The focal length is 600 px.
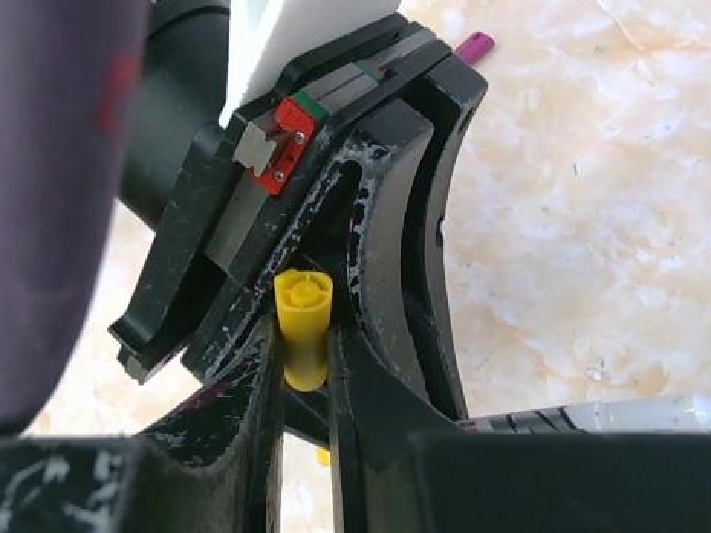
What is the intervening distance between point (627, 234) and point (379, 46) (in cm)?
25.6

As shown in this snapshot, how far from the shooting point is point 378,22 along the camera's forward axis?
13.3 centimetres

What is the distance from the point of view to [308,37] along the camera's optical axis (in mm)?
107

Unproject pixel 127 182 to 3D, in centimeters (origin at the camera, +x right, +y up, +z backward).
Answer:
(-5.5, 2.0, -14.1)

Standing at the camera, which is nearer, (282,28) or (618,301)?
(282,28)

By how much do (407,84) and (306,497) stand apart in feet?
0.92

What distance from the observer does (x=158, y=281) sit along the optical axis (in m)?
0.14

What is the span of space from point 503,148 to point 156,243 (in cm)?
28.5

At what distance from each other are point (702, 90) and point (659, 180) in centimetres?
6.2

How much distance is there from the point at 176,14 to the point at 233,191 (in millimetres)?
49

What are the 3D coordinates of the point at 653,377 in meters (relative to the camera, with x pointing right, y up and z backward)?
(0.154, -0.057, -0.318)

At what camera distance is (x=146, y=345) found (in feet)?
0.50

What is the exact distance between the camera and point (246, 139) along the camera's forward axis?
0.345 ft

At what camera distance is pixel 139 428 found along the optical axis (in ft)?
1.26

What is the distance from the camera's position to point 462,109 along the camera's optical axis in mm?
130

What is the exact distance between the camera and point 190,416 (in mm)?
84

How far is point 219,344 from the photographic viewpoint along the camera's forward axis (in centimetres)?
15.3

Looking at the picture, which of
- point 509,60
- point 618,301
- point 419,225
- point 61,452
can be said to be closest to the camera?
point 61,452

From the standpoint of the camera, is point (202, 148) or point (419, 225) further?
point (419, 225)

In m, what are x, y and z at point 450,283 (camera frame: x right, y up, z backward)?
(0.056, -0.010, -0.359)

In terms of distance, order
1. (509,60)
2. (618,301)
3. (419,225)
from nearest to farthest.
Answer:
(419,225) < (618,301) < (509,60)

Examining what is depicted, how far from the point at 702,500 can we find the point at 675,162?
359 millimetres

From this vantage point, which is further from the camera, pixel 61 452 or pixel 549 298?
pixel 549 298
